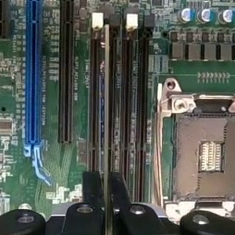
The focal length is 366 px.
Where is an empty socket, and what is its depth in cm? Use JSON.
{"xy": [213, 152], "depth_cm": 23.7}
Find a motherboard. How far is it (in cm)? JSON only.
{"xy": [2, 86], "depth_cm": 23.3}
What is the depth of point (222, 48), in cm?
23.0
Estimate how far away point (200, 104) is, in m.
0.235
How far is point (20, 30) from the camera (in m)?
0.231
